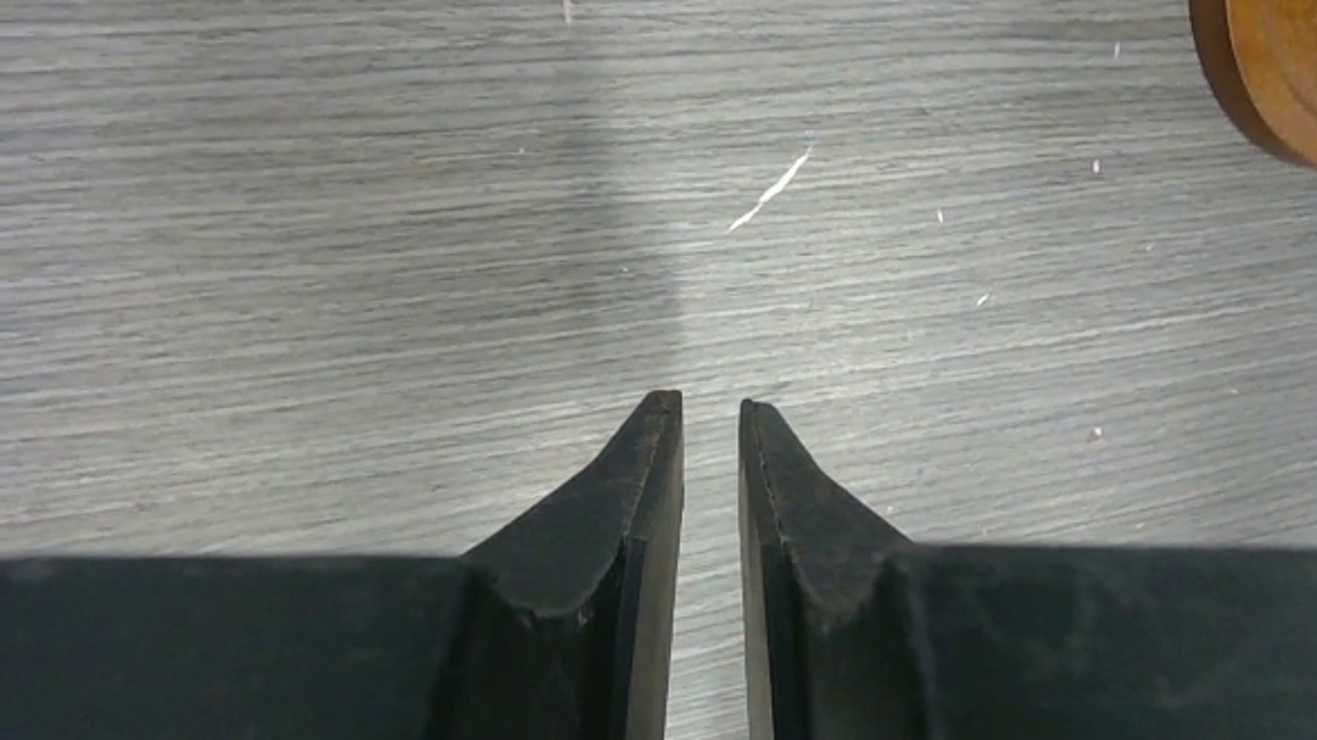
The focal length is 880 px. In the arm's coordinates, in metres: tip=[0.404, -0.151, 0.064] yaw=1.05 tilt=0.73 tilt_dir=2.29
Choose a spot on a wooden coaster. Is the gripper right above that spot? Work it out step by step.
Wooden coaster: pixel (1313, 7)
Going straight down, the gripper lands at: (649, 349)
Offset right in the image ≈ 0.157 m
Offset up in the image ≈ 0.078 m
Image right, in the arm's axes = (cos(yaw), sin(yaw)) = (cos(1.05), sin(1.05)) = (0.498, 0.867)
Image up, in the arm's axes = (-sin(yaw), cos(yaw)) = (-0.867, 0.498)
Move = offset right × image right + offset up × image up = 0.157 × (0.498, 0.867) + 0.078 × (-0.867, 0.498) = (0.011, 0.175) m
Target = tip + move = (0.404, -0.151) + (0.011, 0.175) = (0.415, 0.024) m
Length of the move = √(0.011² + 0.175²) = 0.175 m
Lined up (within 0.02 m)? 0.175 ≥ 0.02, so no
